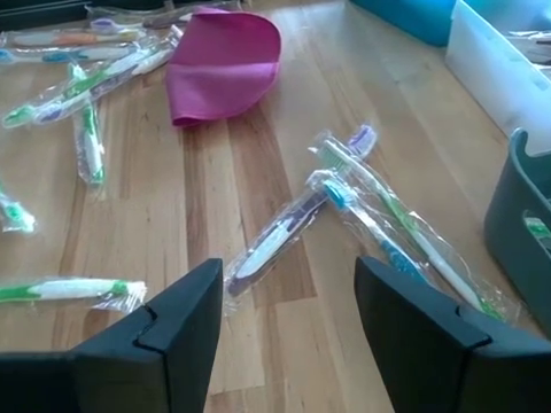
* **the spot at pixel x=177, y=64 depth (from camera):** 0.39 metres.
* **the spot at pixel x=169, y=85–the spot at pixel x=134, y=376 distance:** 0.37 metres.
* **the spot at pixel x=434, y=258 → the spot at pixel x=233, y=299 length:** 0.14 metres.
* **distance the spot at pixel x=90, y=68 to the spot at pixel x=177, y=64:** 0.10 metres.
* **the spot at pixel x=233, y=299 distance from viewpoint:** 0.25 metres.
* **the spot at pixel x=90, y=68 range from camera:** 0.40 metres.
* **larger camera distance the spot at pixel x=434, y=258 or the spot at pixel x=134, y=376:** The spot at pixel x=434, y=258.
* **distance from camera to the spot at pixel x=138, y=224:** 0.29 metres.
